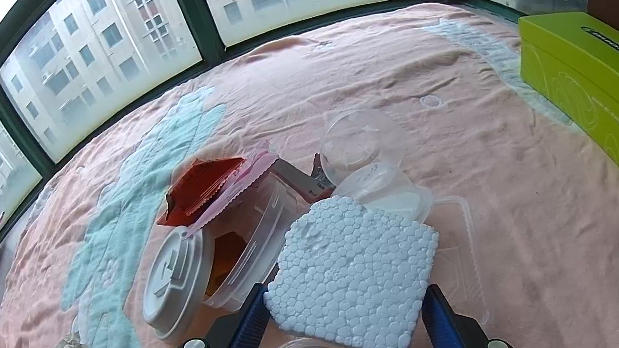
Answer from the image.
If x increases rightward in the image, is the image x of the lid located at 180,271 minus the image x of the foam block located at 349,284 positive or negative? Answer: negative
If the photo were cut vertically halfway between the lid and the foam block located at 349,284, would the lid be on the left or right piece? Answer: left
